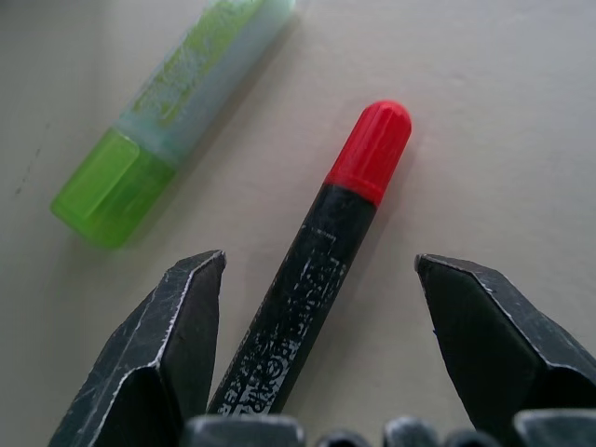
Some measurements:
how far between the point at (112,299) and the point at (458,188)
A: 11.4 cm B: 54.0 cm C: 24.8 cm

A: 11.4 cm

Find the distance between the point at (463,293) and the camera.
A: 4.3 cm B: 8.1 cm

B: 8.1 cm

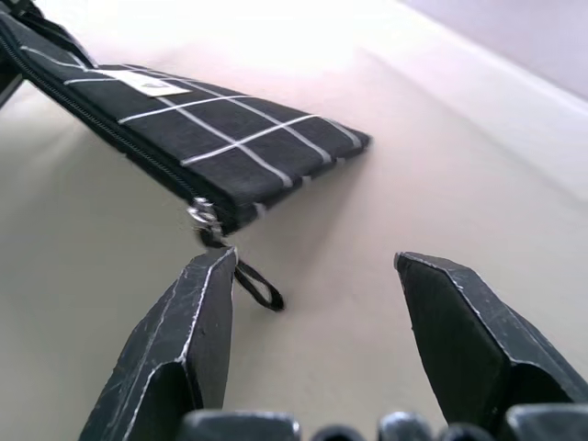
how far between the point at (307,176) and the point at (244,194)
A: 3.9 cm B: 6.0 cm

A: 3.9 cm

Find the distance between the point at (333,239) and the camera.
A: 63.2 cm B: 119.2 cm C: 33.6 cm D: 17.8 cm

D: 17.8 cm

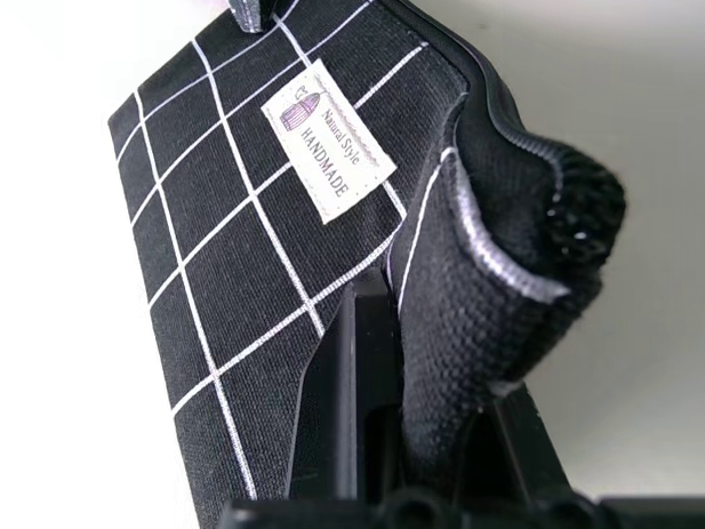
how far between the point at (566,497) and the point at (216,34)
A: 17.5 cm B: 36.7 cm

A: 17.5 cm

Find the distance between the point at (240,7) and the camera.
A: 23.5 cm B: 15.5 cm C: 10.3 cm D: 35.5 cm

B: 15.5 cm

